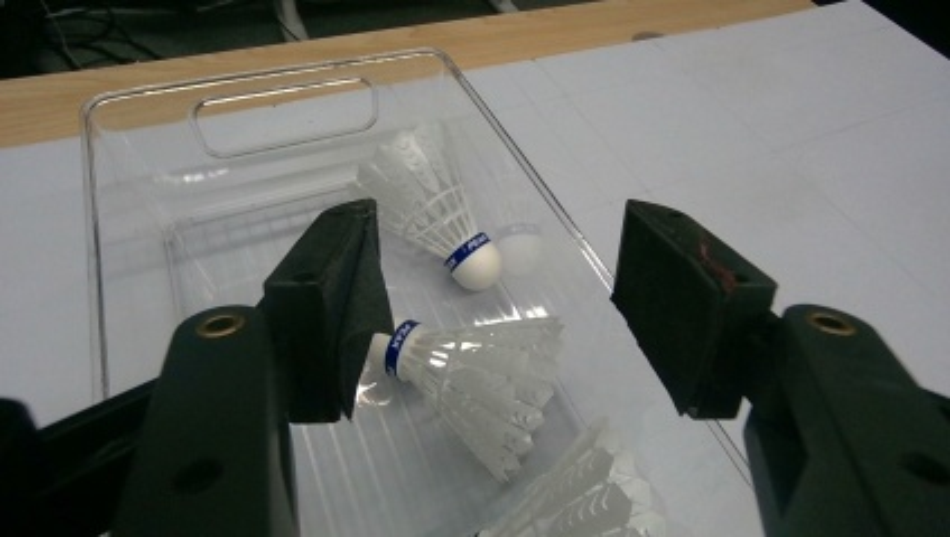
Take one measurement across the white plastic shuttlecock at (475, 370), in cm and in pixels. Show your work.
True size ≈ 4.9 cm
Endpoints: (438, 412), (522, 319)
Size in pixels = √((522 - 438)² + (412 - 319)²) = 125 px
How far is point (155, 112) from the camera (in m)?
0.204
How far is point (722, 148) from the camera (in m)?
0.350
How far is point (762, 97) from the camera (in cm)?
39.3
